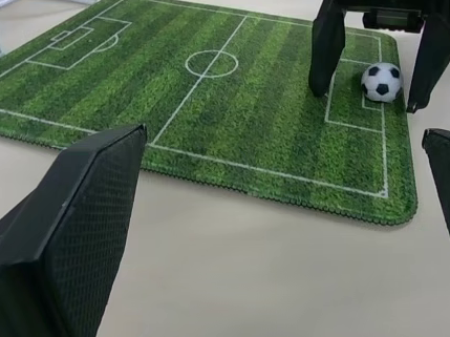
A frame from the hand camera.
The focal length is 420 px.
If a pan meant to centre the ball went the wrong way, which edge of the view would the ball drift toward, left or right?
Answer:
Right.
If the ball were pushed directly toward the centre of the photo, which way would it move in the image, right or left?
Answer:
Left.
